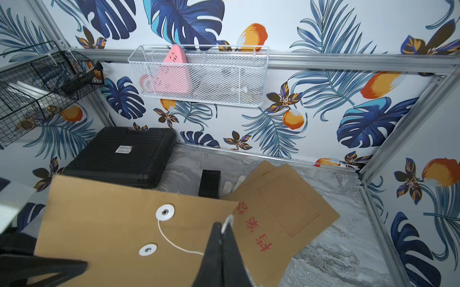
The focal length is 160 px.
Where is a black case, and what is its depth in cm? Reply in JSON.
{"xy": [135, 168], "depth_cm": 60.9}
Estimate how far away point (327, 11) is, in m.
0.390
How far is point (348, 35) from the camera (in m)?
0.409
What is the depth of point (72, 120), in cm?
70.4
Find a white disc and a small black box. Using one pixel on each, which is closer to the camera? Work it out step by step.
White disc: at (165, 212), depth: about 22.0 cm
Small black box: at (209, 183), depth: about 58.8 cm
Compare the depths: 22.0 < 58.8
Closer: white disc
